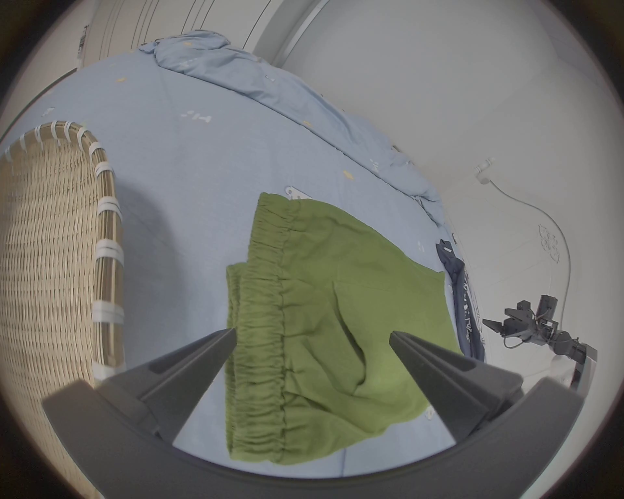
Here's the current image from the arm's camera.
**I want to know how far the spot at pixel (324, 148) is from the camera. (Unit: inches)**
14.5 inches.

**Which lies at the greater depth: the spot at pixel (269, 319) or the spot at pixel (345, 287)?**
The spot at pixel (345, 287).

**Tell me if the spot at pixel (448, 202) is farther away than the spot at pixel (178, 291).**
Yep.

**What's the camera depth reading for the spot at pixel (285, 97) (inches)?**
13.6 inches.

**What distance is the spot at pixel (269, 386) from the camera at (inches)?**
3.3 inches.

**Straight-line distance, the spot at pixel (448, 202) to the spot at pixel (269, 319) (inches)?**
57.9 inches.

